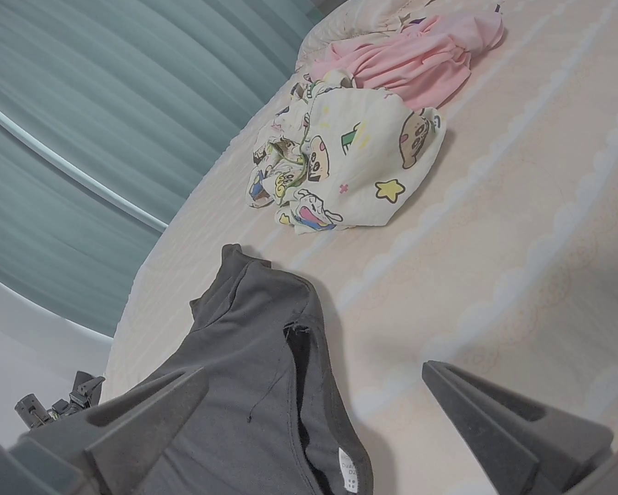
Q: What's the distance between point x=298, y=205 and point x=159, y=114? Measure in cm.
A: 145.8 centimeters
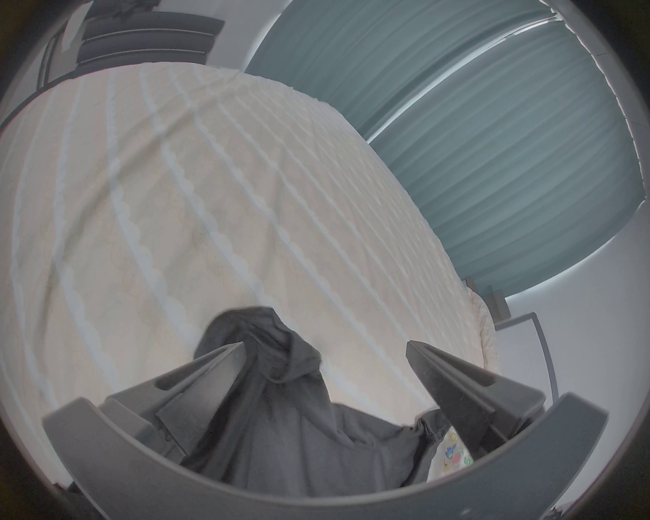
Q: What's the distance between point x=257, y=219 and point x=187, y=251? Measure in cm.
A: 9.4 centimeters
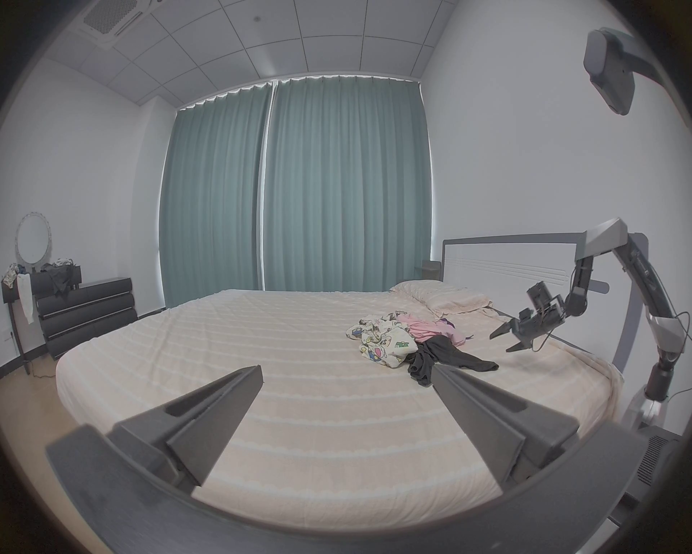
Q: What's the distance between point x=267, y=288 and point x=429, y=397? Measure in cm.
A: 186.3 centimeters
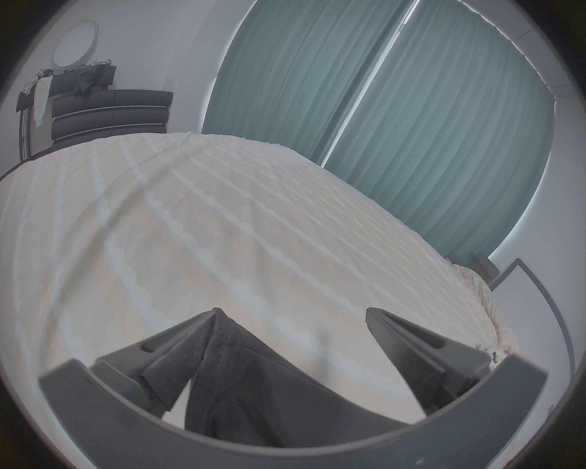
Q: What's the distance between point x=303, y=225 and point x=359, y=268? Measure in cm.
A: 13.1 centimeters
